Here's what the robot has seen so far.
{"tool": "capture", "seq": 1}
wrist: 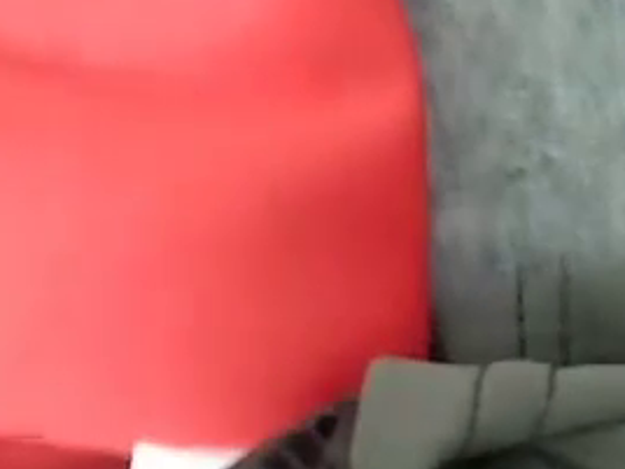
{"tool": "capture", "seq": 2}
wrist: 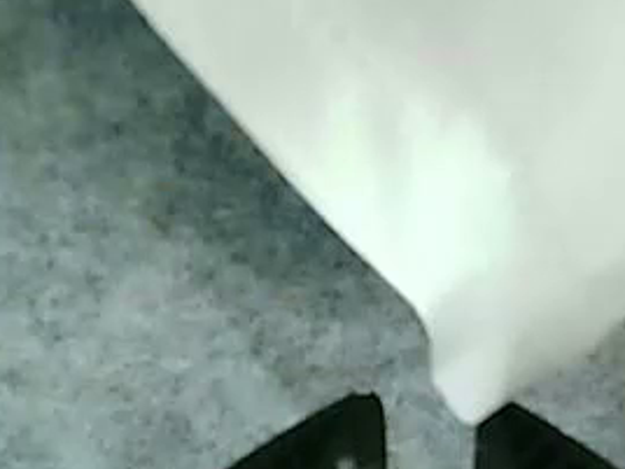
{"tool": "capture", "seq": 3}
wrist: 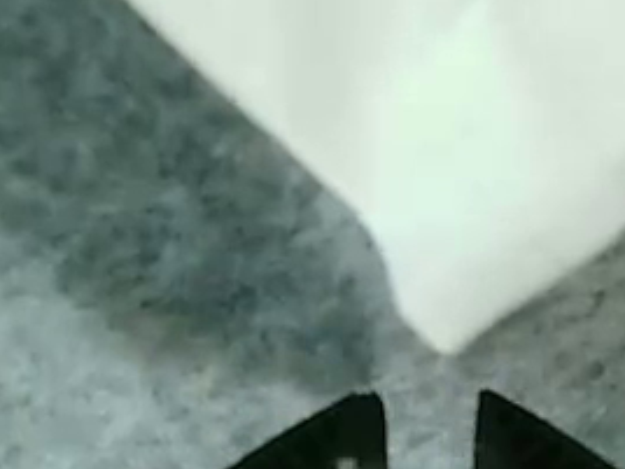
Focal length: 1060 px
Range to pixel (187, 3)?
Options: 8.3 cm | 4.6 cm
8.3 cm
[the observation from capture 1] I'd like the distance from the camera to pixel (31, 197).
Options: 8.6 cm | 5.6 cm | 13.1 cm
13.1 cm
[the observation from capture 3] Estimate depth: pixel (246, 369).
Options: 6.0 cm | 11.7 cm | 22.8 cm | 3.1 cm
11.7 cm
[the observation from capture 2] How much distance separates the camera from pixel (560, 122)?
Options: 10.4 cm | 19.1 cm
10.4 cm
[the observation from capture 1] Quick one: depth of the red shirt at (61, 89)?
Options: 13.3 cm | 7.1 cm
13.3 cm
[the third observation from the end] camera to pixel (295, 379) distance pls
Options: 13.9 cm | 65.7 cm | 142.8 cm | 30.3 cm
13.9 cm
